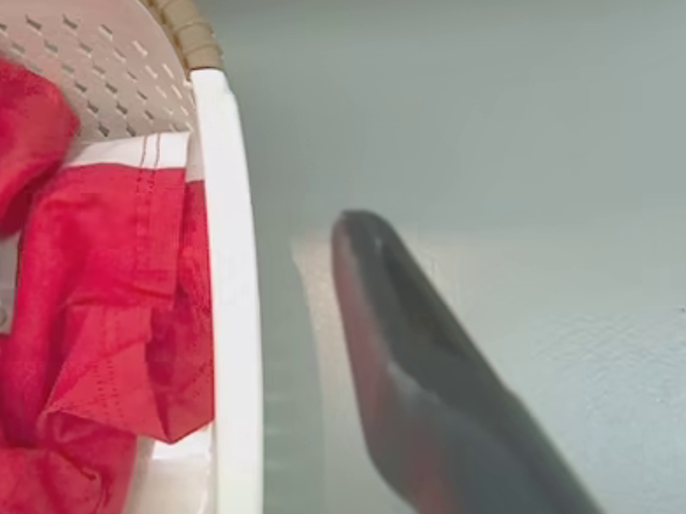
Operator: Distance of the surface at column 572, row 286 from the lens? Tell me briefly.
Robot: 32.6 centimetres.
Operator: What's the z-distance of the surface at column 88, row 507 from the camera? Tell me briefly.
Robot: I'd say 24.2 centimetres.
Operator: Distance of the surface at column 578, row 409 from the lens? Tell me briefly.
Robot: Around 31.5 centimetres.
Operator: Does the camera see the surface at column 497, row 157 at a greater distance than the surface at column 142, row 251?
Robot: yes
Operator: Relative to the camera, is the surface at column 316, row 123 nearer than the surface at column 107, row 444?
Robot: no
